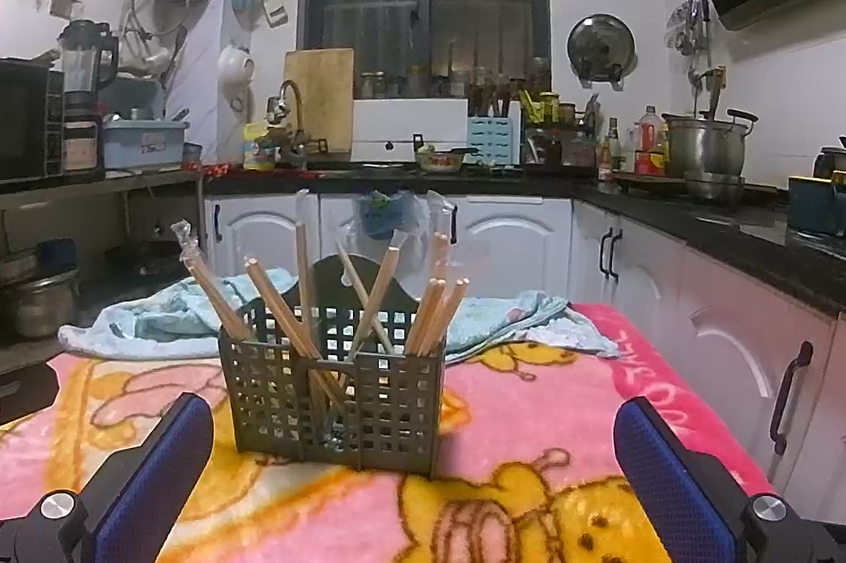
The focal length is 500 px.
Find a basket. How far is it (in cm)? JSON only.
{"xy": [388, 421], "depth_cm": 36.6}
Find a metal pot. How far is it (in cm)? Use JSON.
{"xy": [703, 147], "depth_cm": 107.4}
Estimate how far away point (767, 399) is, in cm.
44.2
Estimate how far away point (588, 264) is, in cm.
134.4
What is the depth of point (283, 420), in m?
0.381
